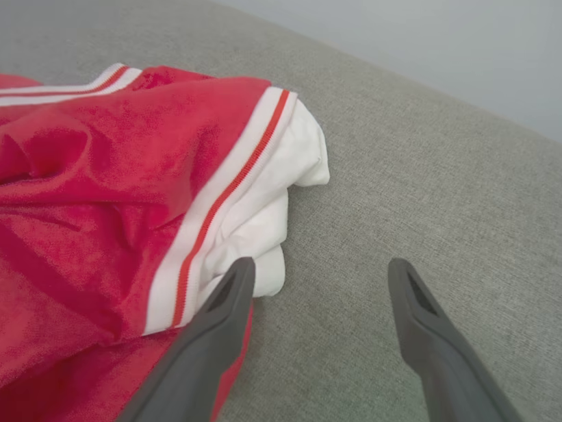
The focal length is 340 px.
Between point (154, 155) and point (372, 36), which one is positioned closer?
point (154, 155)

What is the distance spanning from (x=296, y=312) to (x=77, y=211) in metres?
0.106

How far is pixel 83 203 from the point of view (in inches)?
5.39

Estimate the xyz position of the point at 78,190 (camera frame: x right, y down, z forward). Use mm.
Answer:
(-73, -7, 130)

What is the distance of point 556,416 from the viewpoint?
14.0 centimetres

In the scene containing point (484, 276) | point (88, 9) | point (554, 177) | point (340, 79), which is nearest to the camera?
point (484, 276)

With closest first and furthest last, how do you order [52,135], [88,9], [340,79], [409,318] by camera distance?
1. [409,318]
2. [52,135]
3. [340,79]
4. [88,9]

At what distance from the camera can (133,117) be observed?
13.9 centimetres

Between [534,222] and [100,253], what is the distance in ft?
0.767

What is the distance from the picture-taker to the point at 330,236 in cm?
19.3

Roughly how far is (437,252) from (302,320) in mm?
86

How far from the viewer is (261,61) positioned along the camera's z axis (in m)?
0.295

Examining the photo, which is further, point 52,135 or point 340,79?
point 340,79

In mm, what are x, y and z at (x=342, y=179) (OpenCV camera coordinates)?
(40, -20, 216)

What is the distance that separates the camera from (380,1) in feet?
1.260

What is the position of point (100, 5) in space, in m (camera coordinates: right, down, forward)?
(-0.190, -0.217, 0.369)

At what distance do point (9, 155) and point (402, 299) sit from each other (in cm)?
14.6

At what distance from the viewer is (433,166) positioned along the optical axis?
0.221 meters

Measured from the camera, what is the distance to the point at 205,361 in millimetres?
76

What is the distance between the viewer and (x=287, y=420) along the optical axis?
0.151m

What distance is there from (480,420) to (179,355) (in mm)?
60

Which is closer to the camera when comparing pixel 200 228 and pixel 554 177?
pixel 200 228

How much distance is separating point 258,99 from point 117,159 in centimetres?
6.7
